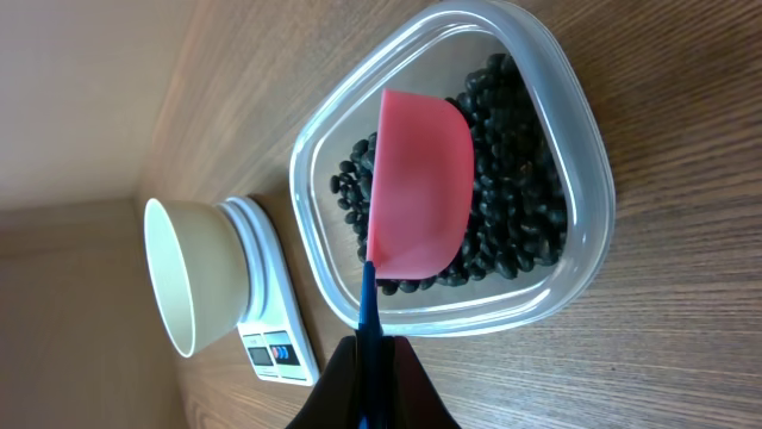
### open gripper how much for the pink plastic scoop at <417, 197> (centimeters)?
roughly 3.5cm

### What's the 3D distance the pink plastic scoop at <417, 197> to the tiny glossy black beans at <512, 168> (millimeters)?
roughly 48mm

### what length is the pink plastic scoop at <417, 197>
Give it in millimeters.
roughly 66mm

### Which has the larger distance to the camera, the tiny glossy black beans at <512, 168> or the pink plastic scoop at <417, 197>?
the tiny glossy black beans

